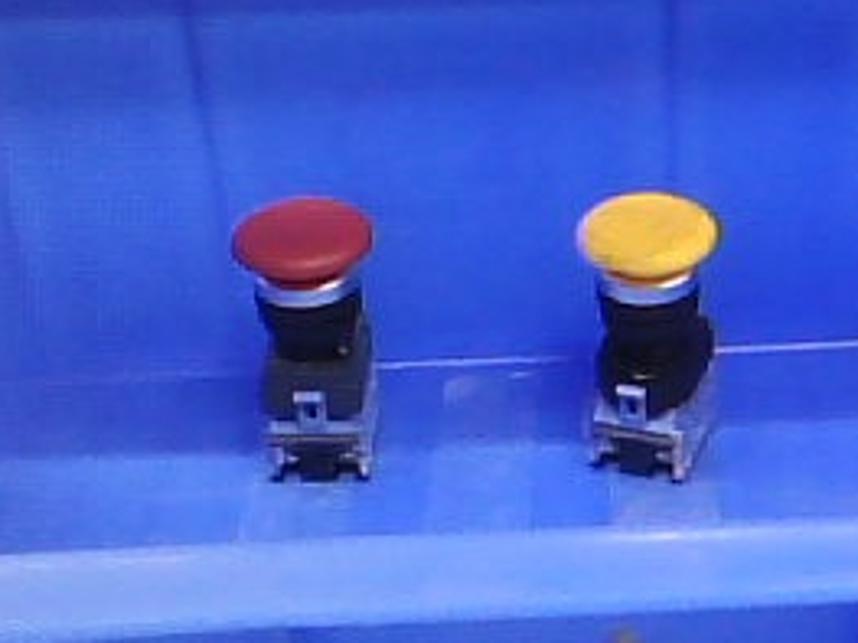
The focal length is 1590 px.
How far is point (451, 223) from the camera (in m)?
0.478
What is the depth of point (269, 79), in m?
0.454
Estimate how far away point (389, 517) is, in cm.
44.4
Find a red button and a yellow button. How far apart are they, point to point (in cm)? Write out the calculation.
Red button: at (301, 243), depth: about 42.5 cm
Yellow button: at (647, 236), depth: about 42.1 cm
Difference in the image plane: about 9.2 cm
Depth difference = 42.5 - 42.1 = 0.4 cm
Total distance = sqrt(difference in the image plane^2 + depth difference^2) = sqrt(9.2^2 + 0.4^2) = 9.2 cm
